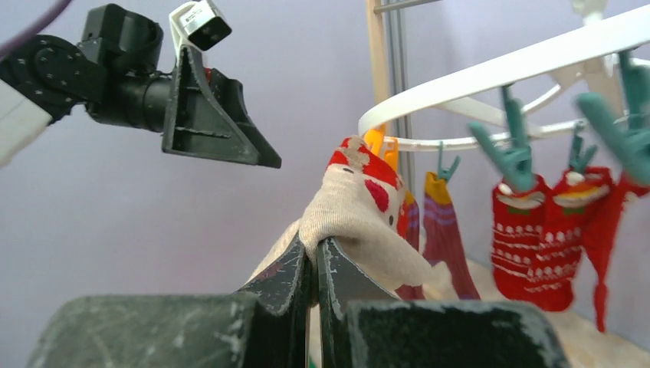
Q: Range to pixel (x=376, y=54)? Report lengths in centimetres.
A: 55.8 cm
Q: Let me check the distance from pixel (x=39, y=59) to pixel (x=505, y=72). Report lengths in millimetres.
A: 358 mm
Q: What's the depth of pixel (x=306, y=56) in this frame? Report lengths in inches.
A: 27.1 in
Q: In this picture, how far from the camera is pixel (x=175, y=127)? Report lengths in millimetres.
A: 300 mm
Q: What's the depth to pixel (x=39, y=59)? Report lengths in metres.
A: 0.274 m
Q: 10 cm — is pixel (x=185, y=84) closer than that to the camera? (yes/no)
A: No
